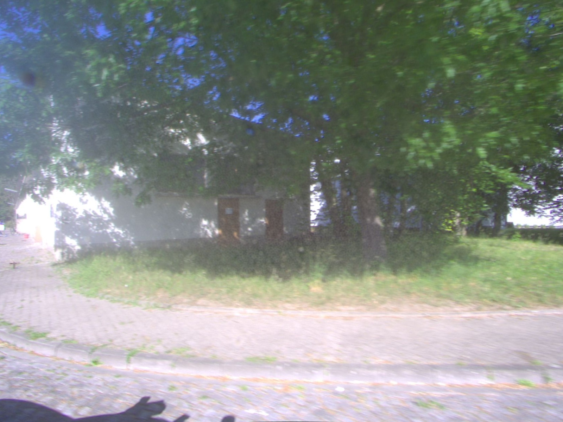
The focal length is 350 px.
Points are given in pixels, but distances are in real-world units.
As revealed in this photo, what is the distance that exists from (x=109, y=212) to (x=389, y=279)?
28.8ft

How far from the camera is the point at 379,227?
7.09m

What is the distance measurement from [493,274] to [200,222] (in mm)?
9483

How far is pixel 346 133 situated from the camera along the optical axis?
16.9 feet

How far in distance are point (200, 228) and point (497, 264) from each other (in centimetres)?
938

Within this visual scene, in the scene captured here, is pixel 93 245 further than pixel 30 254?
No

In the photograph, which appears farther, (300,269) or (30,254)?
(30,254)

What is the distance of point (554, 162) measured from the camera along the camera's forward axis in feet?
19.6

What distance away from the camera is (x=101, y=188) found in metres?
10.7

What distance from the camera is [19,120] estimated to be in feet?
18.8

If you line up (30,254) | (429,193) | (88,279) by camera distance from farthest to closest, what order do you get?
(30,254), (429,193), (88,279)

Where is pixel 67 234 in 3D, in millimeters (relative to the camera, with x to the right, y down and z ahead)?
(-6223, 672, 10217)

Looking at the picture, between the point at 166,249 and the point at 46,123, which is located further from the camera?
the point at 166,249

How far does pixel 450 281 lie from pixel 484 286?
0.63 m

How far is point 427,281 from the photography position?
19.4 ft

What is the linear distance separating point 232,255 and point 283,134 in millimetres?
4163

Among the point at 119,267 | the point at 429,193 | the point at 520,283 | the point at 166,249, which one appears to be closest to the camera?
the point at 520,283

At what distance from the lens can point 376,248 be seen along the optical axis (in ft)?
23.1

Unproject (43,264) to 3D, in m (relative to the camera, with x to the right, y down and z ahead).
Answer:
(-6.56, 1.42, 9.64)

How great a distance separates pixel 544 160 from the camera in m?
6.00

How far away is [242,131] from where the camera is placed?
498cm

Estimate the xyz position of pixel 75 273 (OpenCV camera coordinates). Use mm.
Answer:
(-4434, 1305, 7547)

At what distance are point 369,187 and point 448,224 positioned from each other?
49.6 ft
